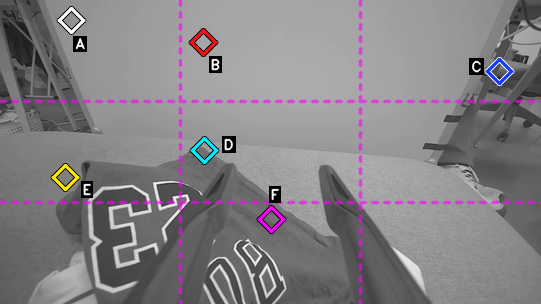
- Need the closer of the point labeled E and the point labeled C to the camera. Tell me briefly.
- The point labeled E is in front.
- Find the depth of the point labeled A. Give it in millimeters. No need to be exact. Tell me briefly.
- Somewhere near 563 mm.
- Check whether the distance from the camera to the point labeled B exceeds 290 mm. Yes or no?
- yes
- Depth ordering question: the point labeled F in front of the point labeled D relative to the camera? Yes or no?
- yes
